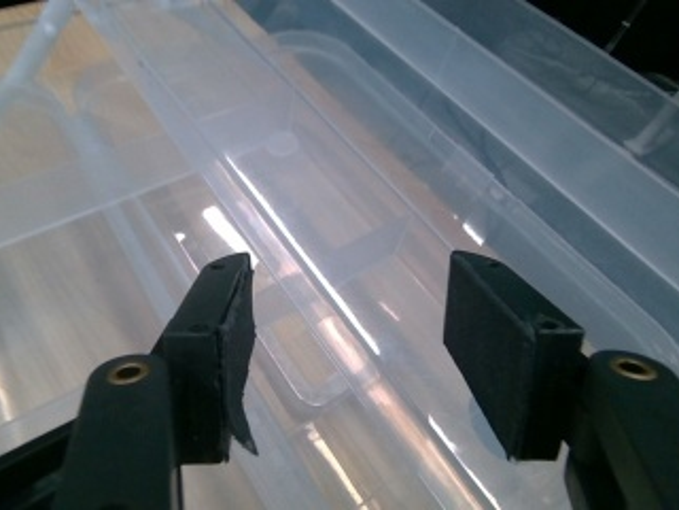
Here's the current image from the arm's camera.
Tell me how far into the scene the point at x=96, y=168 sits, measured from the camera. Report lengths in centimetres. Format: JSON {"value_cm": 33.5}
How far is the point at x=404, y=468 from where the picture was taken, in centimetres? Format: JSON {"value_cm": 25.0}
Straight-line distance, the point at x=627, y=385 to the point at x=15, y=415, in centimetres? Format: JSON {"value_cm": 28.0}
What's the depth of the point at x=15, y=415 in this frame, in centimetres? Format: JSON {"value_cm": 23.5}
Given 10 cm, is the point at x=168, y=245 nearer the camera than that? Format: JSON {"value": false}
Which one is less deep in the scene, the point at x=393, y=239 or the point at x=102, y=309? Format: JSON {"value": "point at x=102, y=309"}
What is the true 3D distance from the point at x=404, y=468 to the point at x=393, y=239, in centimetres? Format: JSON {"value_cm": 15.3}
Roughly how far is the point at x=96, y=168 from the point at x=168, y=245 in the actual scene, in centimetres? Format: JSON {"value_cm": 9.2}
